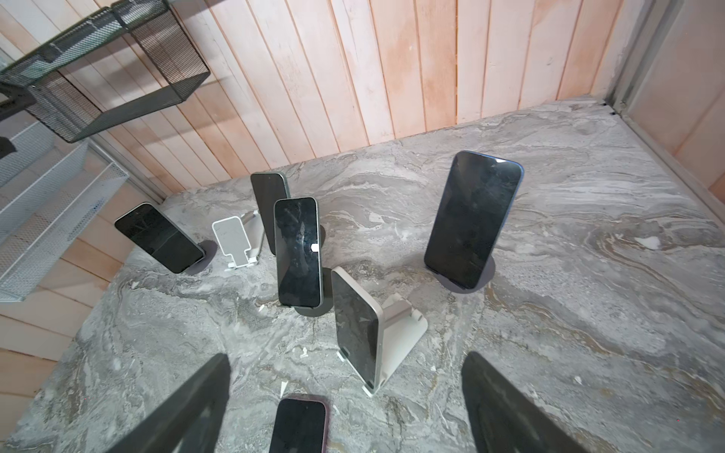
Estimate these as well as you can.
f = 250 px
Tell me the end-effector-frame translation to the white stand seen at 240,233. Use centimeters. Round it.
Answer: The hand-frame displacement from the fingertips to the white stand seen at 240,233 is 20cm to the left, 15cm down and 37cm forward.
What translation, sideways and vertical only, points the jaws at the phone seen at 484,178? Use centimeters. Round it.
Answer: Lining the jaws up with the phone seen at 484,178 requires a translation of 15cm to the right and 0cm up.
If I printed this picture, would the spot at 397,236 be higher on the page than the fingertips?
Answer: Yes.
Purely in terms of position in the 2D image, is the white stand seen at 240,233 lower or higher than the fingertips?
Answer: The white stand seen at 240,233 is higher in the 2D image.
